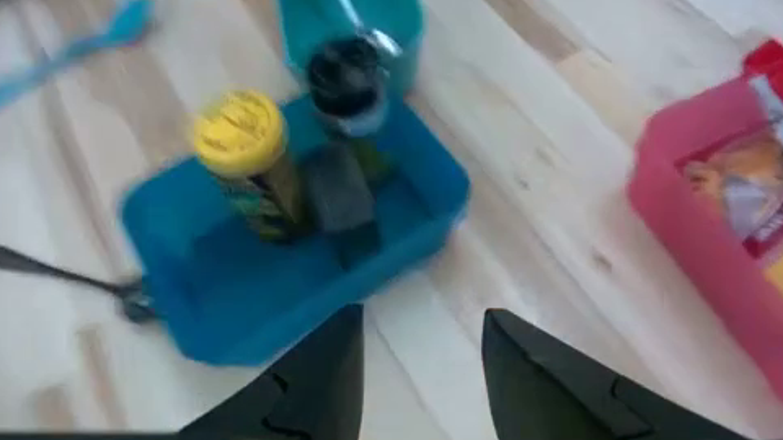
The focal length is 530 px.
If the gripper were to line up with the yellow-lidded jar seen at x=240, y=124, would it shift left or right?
left
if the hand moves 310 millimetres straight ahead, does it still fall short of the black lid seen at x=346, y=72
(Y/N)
N
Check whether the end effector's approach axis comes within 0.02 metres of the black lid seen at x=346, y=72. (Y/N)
N
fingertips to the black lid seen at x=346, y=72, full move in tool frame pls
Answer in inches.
left: 1.1 inches, up: 1.5 inches, forward: 8.3 inches
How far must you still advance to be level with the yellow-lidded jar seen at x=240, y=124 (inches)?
7.3 inches
